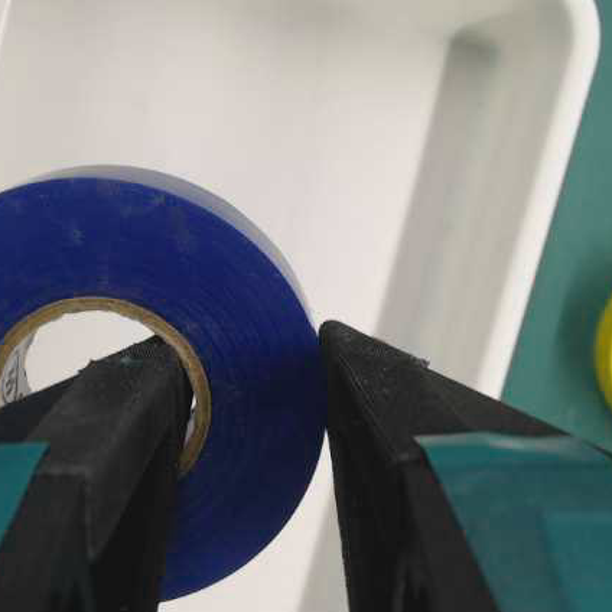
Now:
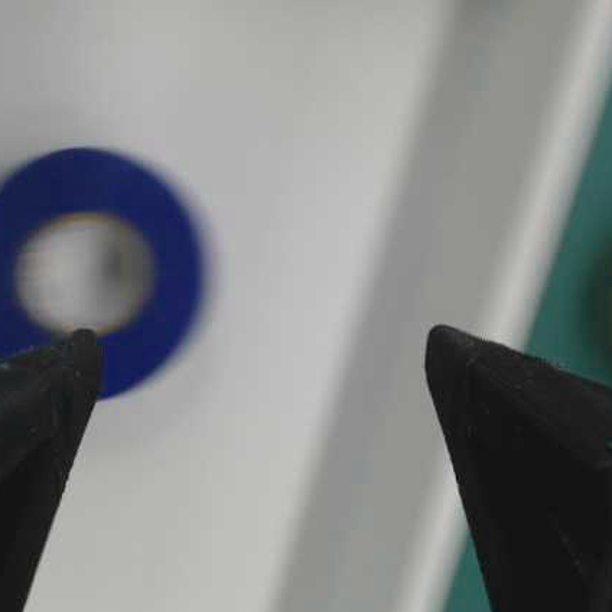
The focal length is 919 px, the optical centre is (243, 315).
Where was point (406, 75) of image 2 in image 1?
[413, 145]
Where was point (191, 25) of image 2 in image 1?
[231, 100]
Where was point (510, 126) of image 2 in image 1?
[500, 195]
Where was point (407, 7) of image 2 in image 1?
[416, 88]
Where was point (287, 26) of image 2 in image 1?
[313, 103]
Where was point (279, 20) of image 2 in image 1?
[306, 98]
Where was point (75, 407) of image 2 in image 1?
on the gripper
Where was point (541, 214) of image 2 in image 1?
[524, 275]
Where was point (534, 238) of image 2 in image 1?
[517, 295]
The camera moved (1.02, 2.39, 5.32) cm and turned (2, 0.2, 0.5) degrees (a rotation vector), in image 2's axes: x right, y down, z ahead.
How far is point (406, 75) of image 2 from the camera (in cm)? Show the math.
Same point in image 1: (413, 145)
Lens distortion: small
Corrected for the turn = (413, 145) rotated by (-2, -0.2, -0.5) degrees = (407, 177)
Disparity in y = 177 - 75 = 102 px
Pixels from centre = 177 - 315 = -138 px
Depth = (focal length · move down - pixels from centre · move ahead) / disparity = (919 · 2.39 - (-138) · 5.32) / 102 = (2196.41 - (-734.16)) / 102 = 2930.57 / 102 = 28.7 cm
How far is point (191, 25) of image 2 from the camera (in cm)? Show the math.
Same point in image 1: (231, 100)
Lens distortion: small
Corrected for the turn = (231, 100) rotated by (-2, -0.2, -0.5) degrees = (226, 134)
Disparity in y = 134 - 25 = 109 px
Pixels from centre = 134 - 315 = -181 px
Depth = (focal length · move down - pixels from centre · move ahead) / disparity = (919 · 2.39 - (-181) · 5.32) / 109 = (2196.41 - (-962.92)) / 109 = 3159.33 / 109 = 29.0 cm
